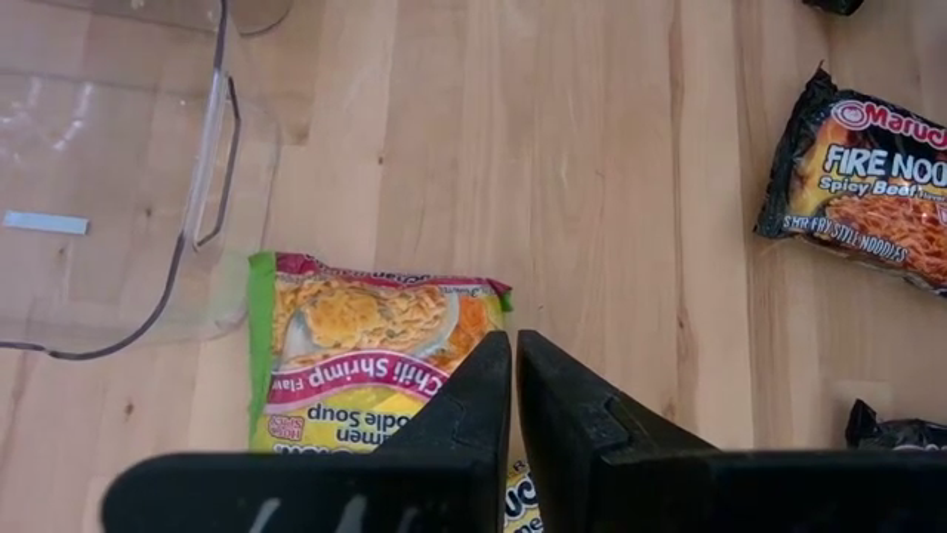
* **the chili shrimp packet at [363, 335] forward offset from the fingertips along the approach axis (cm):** 12
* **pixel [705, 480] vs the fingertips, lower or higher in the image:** lower
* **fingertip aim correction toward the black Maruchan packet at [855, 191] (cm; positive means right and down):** 22, 0
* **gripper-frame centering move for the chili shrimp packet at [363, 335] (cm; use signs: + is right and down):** -7, 6
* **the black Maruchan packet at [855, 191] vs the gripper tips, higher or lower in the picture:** higher
